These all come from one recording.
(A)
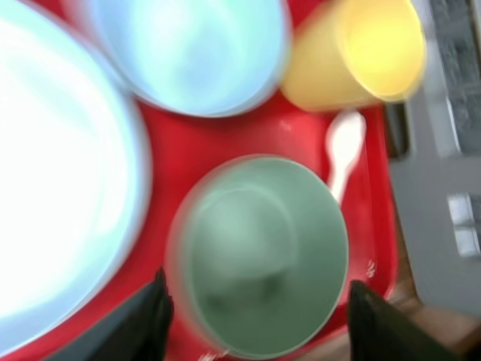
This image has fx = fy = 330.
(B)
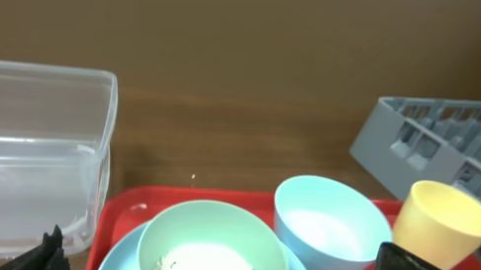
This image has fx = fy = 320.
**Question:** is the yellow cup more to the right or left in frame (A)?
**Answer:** right

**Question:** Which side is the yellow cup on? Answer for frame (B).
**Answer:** right

